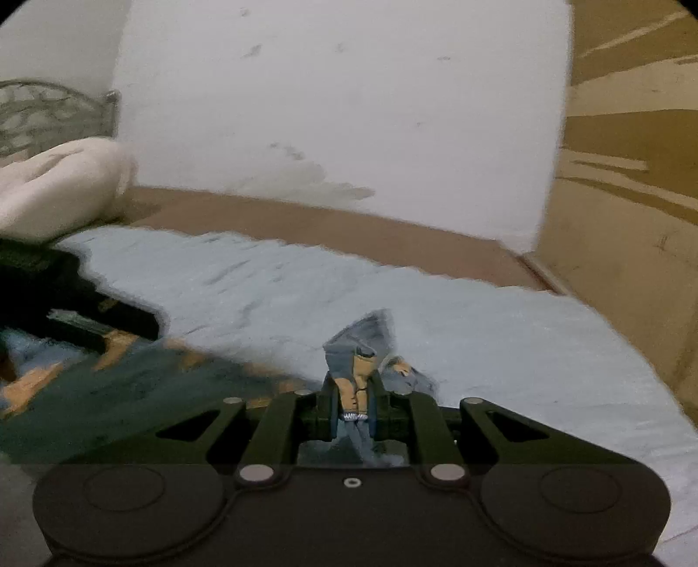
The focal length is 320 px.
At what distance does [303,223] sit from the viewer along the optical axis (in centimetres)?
104.0

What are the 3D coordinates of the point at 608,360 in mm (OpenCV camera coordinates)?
(375, 86, 365)

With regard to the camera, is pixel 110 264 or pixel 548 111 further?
pixel 548 111

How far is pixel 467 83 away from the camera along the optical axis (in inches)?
41.33

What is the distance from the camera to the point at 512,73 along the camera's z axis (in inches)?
38.91

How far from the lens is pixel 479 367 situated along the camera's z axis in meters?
0.342

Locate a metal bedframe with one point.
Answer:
[47,113]

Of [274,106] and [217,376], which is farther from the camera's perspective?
[274,106]

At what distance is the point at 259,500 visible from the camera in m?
0.047

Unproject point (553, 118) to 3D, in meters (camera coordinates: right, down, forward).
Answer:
(0.850, -0.776, 1.029)

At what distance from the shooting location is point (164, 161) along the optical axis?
1.360m

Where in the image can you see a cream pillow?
[57,188]

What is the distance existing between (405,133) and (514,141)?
1.519 feet

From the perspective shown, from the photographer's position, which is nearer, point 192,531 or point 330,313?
point 192,531

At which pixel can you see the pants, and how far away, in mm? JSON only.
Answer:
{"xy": [109, 384], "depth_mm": 219}

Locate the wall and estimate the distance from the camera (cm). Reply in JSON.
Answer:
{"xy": [340, 109], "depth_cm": 117.9}

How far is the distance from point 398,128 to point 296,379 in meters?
1.207

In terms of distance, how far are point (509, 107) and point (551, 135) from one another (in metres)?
0.219

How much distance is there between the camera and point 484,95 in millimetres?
1059

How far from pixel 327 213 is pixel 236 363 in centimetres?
102.4

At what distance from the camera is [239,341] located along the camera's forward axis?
329mm

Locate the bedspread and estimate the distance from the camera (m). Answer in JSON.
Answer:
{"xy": [501, 348], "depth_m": 0.379}
